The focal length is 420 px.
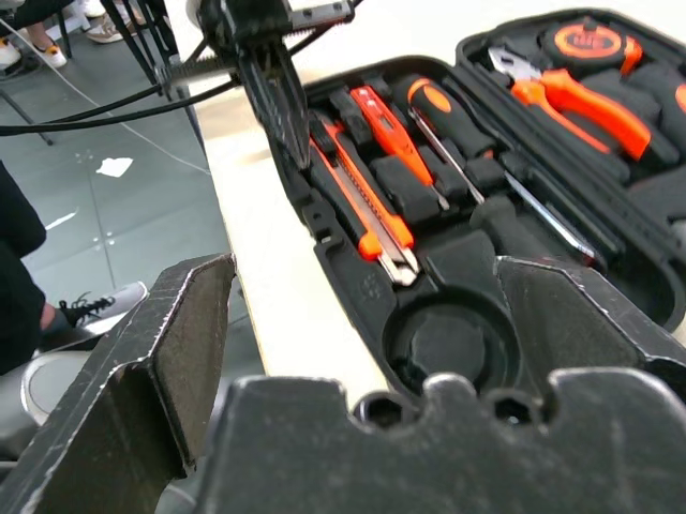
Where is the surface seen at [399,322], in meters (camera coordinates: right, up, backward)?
(0.028, -0.032, -0.198)

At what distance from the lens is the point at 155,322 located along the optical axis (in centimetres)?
6.4

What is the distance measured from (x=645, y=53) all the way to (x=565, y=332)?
32.1cm

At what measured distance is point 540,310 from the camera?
0.084m

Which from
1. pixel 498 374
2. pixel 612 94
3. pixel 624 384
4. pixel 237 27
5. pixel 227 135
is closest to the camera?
pixel 624 384

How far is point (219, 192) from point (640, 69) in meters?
0.291

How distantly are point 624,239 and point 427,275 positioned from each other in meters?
0.096

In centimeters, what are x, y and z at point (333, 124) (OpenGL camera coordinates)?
(-0.4, 8.9, -29.1)

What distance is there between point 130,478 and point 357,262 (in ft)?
0.527

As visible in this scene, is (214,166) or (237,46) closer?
(237,46)

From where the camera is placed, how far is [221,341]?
0.298 feet

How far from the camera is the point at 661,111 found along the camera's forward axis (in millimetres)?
257

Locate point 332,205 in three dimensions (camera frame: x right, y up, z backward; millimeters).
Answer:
(-4, 28, -242)

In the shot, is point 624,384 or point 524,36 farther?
point 524,36

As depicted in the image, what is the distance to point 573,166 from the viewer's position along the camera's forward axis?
0.233 meters

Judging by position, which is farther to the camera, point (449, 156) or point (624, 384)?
point (449, 156)

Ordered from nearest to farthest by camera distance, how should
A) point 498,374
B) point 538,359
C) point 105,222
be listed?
point 538,359, point 498,374, point 105,222

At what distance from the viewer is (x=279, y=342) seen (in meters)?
0.218

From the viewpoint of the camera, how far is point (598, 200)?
0.217 meters

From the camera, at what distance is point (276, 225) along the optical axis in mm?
264

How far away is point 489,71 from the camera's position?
0.317m

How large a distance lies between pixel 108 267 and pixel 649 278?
1.302 metres
